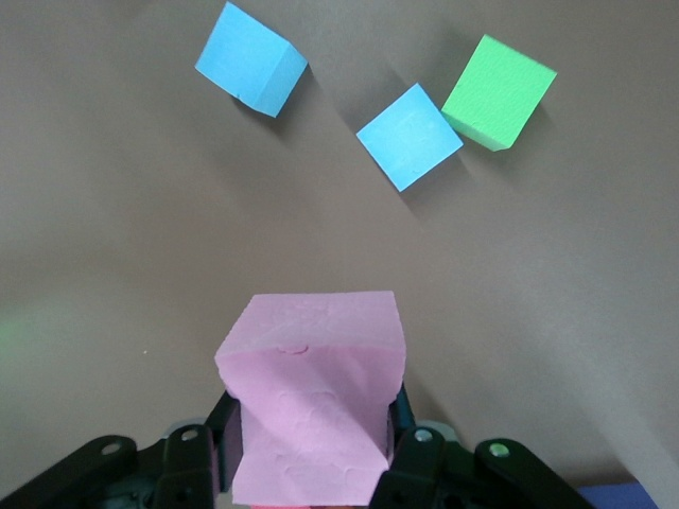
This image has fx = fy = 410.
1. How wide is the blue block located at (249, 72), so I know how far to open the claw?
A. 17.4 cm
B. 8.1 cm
B
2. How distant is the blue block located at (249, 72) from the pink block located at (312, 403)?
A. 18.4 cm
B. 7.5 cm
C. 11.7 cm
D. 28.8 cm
D
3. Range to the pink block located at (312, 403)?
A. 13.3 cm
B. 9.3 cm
A
